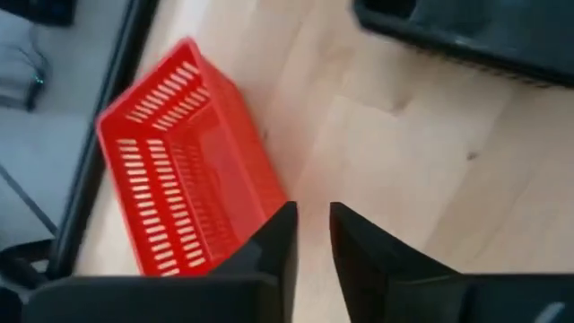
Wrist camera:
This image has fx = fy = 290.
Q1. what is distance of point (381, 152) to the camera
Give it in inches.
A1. About 7.2 inches

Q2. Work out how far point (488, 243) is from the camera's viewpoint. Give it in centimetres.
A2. About 15.8 centimetres

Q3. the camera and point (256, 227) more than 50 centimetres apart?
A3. No

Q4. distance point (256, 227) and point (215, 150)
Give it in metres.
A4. About 0.072 metres

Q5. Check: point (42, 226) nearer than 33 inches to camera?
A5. No

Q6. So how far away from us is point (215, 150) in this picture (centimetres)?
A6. About 24.1 centimetres

